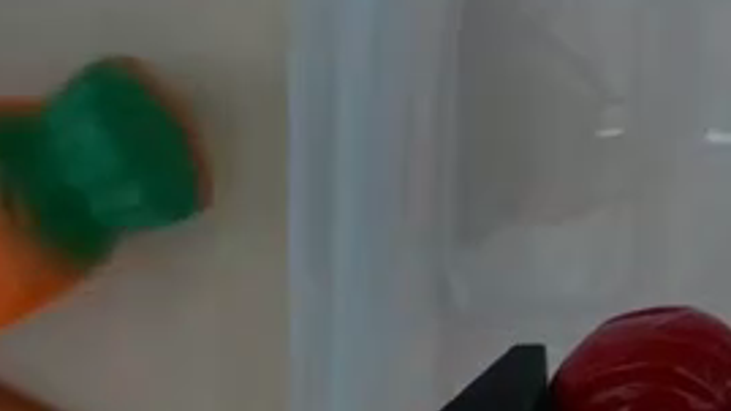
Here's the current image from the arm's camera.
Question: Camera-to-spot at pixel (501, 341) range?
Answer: 0.194 metres

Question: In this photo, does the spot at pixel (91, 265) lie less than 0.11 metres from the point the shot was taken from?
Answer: nope

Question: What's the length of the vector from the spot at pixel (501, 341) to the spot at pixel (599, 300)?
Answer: 0.024 metres

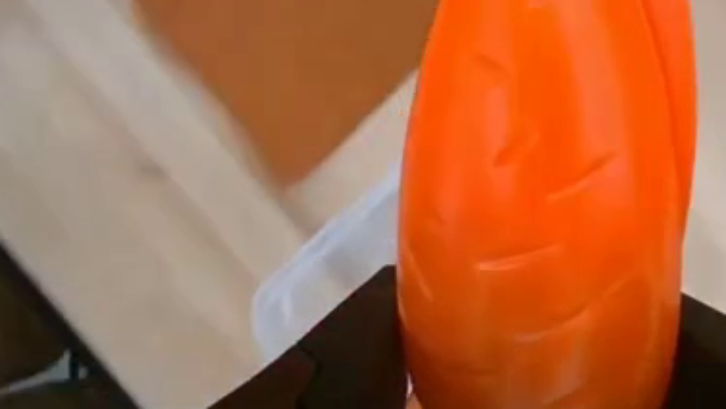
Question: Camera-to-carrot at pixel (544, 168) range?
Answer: 0.062 metres

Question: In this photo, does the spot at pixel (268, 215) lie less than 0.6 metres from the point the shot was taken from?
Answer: yep

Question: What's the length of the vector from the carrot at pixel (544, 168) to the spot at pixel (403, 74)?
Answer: 0.248 metres

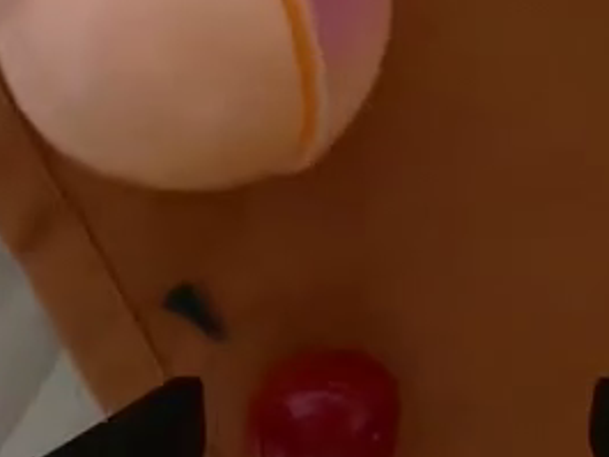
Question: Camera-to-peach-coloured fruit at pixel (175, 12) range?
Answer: 0.080 metres

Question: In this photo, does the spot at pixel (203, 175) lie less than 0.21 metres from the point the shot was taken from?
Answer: yep

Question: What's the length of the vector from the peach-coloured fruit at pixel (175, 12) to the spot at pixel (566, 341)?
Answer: 0.083 metres

